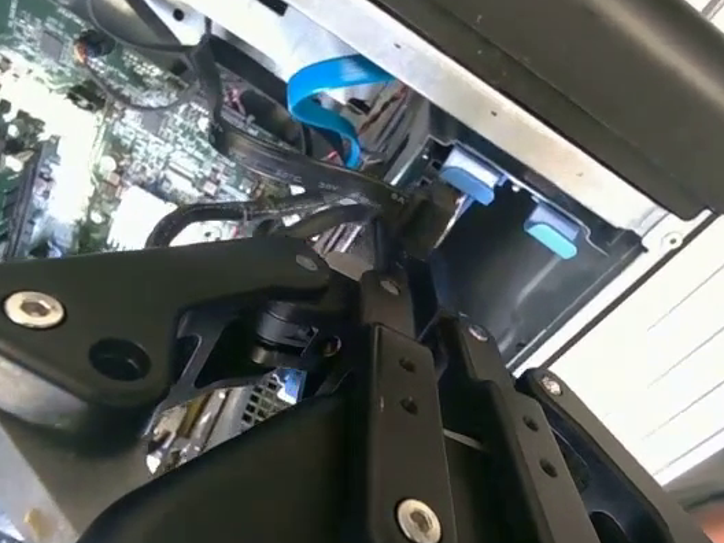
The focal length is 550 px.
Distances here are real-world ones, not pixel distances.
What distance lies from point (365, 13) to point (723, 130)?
0.09 meters

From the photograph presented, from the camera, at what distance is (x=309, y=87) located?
0.471 feet

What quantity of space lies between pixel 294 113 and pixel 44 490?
0.12 meters

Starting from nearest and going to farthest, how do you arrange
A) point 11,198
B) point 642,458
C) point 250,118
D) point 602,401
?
1. point 250,118
2. point 11,198
3. point 602,401
4. point 642,458

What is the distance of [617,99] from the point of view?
0.415 feet

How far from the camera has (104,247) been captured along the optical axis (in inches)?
13.99

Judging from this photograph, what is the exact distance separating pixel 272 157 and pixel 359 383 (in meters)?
0.05

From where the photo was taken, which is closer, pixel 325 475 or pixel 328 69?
pixel 325 475

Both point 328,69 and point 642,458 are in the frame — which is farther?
point 642,458

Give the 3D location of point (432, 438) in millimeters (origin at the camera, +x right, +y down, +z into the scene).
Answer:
(11, 25, 80)

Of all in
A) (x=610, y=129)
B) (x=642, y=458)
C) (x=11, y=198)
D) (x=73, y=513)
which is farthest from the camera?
(x=642, y=458)

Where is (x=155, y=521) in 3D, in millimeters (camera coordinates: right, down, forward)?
(-23, 27, 59)

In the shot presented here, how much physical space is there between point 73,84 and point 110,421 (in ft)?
0.95

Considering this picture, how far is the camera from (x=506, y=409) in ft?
0.31

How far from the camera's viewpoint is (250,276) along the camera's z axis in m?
0.10

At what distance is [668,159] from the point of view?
13.2 cm

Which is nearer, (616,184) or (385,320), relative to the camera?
(385,320)

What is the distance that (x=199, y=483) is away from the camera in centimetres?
6.6

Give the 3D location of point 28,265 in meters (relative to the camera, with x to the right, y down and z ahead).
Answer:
(-0.047, -0.001, 0.078)

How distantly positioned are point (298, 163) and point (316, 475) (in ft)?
0.21

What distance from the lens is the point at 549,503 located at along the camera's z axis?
0.08 m

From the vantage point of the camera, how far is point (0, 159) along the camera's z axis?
31.1 cm

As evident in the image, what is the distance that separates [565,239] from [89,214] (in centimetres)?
29.7
